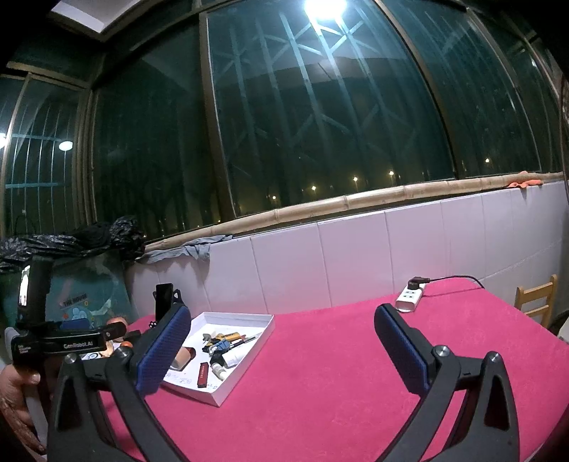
[request] Work out how far pixel (436, 145) is from the camera's viewpoint. Give it in meters. Round it. Just the number.
[reply] 0.66
[request] Work out how far pixel (116, 285) is from the camera's viewpoint. Give it in meters. Round it. Just the number.
[reply] 0.65
[request] Work out how far pixel (417, 267) is from the camera's viewpoint. Give it in meters. Round it. Just the number.
[reply] 0.57
[request] Work out how far pixel (368, 390) is from the camera's viewpoint. Give it in meters. Round it. Just the number.
[reply] 0.28
[request] Work out how far pixel (248, 117) is from the camera's viewpoint. Give it in meters. Round it. Just the number.
[reply] 0.80
